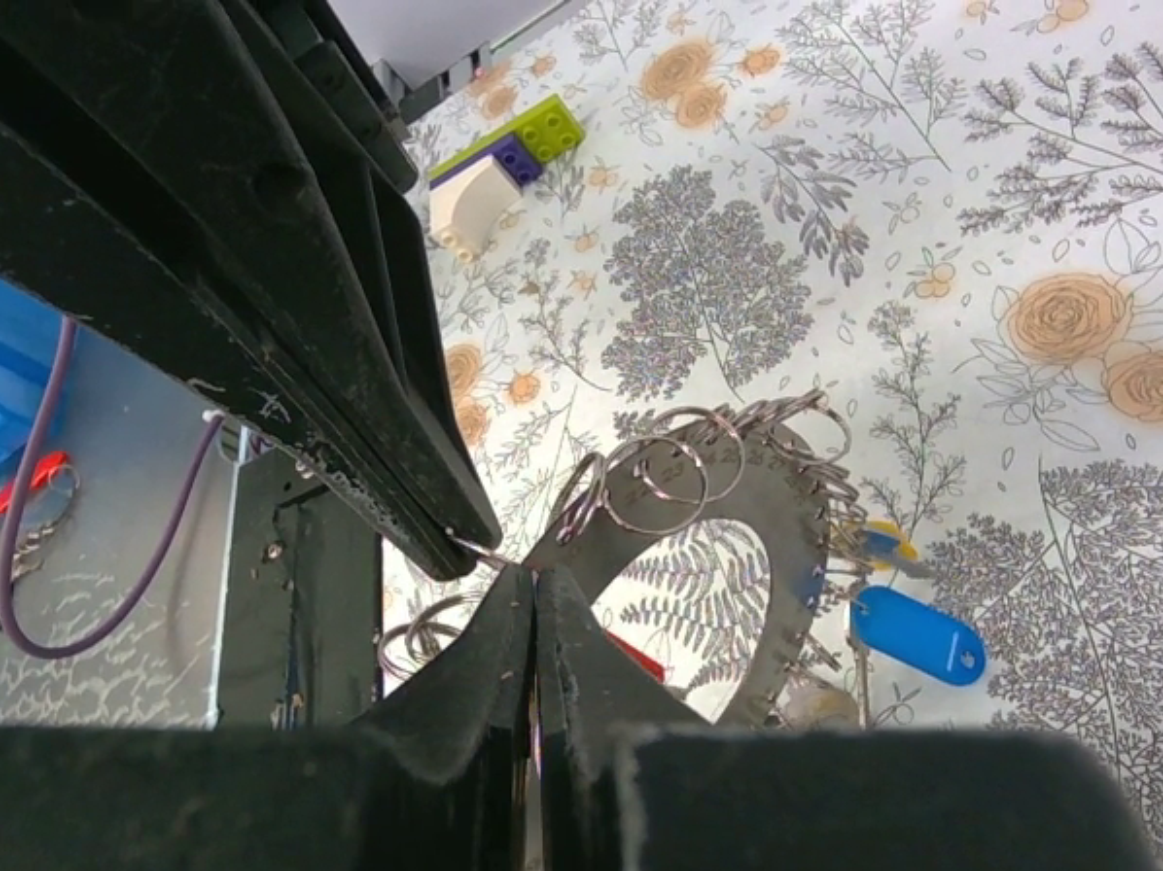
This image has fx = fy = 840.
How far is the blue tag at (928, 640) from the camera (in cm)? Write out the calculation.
Actual span: about 4.8 cm
Opposite edges: (855, 607), (984, 665)
Apparent span = sqrt((984 - 855)^2 + (665 - 607)^2) = 141 px
Depth = focal length * actual span / apparent span = 840 * 4.8 / 141 = 28.6 cm
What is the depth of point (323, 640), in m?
0.457
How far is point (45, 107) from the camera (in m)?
0.108
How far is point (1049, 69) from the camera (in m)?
0.358
